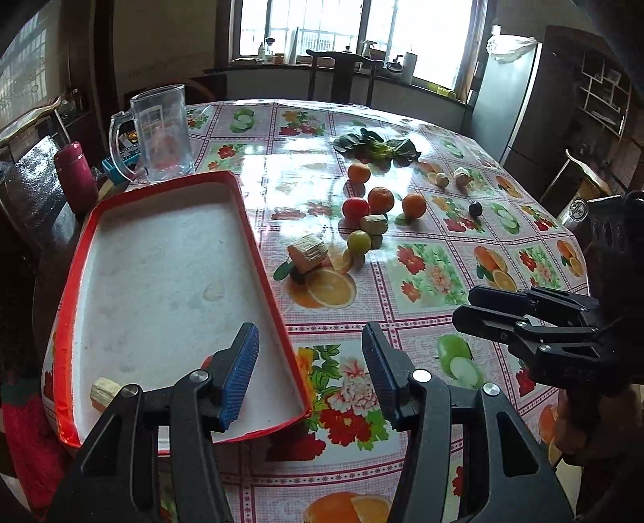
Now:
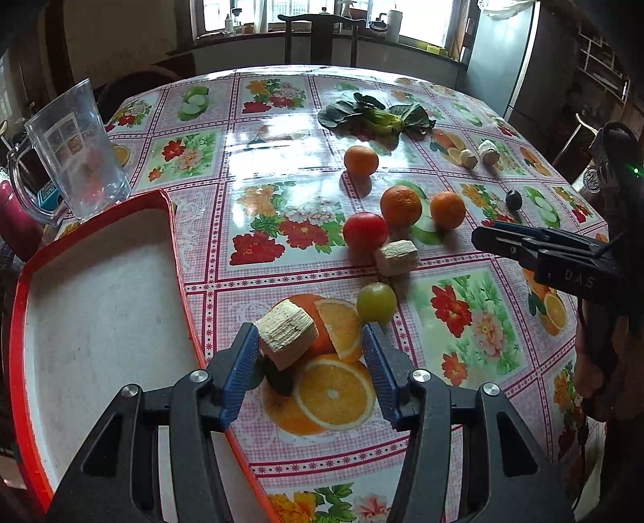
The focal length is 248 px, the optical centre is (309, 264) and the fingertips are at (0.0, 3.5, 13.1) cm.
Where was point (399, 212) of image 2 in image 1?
[378, 201]
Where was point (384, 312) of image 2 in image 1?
[363, 246]
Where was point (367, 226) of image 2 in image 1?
[357, 204]
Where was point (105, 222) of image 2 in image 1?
[181, 185]
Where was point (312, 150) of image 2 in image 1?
[327, 165]
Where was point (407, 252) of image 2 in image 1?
[379, 219]
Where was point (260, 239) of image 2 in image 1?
[290, 209]
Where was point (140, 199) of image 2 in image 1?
[212, 174]
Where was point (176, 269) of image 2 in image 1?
[241, 215]
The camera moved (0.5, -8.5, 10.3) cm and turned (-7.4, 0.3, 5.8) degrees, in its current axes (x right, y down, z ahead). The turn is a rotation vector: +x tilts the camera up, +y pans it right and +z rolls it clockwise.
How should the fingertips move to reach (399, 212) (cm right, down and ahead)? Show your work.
Same point in image 1: (378, 201)
Lens distortion: small
Corrected for the turn = (378, 201) rotated by (7.4, -0.3, -5.8) degrees = (371, 159)
Parallax in y = 159 - 212 = -53 px
Pixels from centre = 159 - 264 = -105 px
Depth = (focal length * move down - pixels from centre * move ahead) / parallax = (248 * (-8.5) - (-105) * 10.3) / (-53) = (-2108 - (-1081.5)) / (-53) = -1026.5 / (-53) = 19.4 cm
Right of the camera ≈ 7.4 cm
Down from the camera ≈ -4.3 cm
From the fingertips = (right, down, depth) - fingertips = (7.4, -4.3, 19.4) - (0.0, 3.5, 13.1) = (7.4, -7.8, 6.3) cm
If I closed now, would that point be between the fingertips? no
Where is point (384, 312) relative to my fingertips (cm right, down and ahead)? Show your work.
Same point in image 1: (363, 246)
Lens distortion: small
Corrected for the turn = (363, 246) rotated by (7.4, -0.3, -5.8) degrees = (359, 208)
Parallax in y = 208 - 312 = -104 px
Pixels from centre = 208 - 264 = -56 px
Depth = (focal length * move down - pixels from centre * move ahead) / parallax = (248 * (-8.5) - (-56) * 10.3) / (-104) = (-2108 - (-576.8)) / (-104) = -1531.2 / (-104) = 14.7 cm
Right of the camera ≈ 4.6 cm
Down from the camera ≈ 3.0 cm
From the fingertips = (right, down, depth) - fingertips = (4.6, 3.0, 14.7) - (0.0, 3.5, 13.1) = (4.6, -0.5, 1.6) cm
If I closed now, would that point be between the fingertips? no
